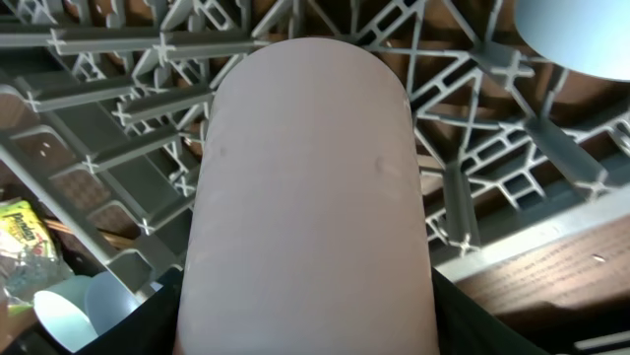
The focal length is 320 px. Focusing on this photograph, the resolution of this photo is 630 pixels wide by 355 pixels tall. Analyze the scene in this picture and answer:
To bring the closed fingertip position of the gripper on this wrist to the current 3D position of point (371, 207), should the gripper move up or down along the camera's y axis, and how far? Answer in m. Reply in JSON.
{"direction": "up", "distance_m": 0.028}

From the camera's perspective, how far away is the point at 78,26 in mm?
258

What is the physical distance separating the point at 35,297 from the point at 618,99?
2.002 ft

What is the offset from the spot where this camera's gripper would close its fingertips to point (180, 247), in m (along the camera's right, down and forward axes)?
(-0.114, 0.027, 0.182)

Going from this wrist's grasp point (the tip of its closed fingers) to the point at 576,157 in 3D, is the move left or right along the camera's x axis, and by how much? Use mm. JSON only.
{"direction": "right", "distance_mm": 108}

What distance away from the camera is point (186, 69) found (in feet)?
0.797

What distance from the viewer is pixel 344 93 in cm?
8.3

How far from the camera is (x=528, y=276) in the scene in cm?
23.5

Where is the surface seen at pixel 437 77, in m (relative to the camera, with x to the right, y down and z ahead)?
(0.073, -0.057, 0.186)

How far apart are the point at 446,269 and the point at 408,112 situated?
0.507ft

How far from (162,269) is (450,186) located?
0.729ft

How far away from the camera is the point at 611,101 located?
17.2cm

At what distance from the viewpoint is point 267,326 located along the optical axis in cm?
6.0

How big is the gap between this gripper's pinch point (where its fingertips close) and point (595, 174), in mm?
110

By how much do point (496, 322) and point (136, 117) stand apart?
0.638 feet

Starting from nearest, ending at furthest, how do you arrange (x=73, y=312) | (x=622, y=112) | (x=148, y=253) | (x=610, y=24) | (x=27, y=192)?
1. (x=610, y=24)
2. (x=622, y=112)
3. (x=148, y=253)
4. (x=27, y=192)
5. (x=73, y=312)

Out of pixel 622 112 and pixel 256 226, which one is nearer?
pixel 256 226

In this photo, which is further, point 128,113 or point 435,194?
point 435,194

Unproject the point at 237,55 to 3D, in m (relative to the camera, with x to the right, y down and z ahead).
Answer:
(-0.052, -0.084, 0.224)

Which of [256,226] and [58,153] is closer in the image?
[256,226]

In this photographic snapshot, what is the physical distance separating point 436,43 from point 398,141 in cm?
13.2

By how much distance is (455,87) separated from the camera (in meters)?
0.185

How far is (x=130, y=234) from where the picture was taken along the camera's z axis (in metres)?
0.369

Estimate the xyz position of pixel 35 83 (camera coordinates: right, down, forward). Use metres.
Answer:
(-0.224, -0.075, 0.257)

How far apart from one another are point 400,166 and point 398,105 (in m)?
0.022

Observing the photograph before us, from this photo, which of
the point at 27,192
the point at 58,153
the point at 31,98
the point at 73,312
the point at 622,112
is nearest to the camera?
the point at 622,112

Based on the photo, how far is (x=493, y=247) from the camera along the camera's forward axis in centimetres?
20.0
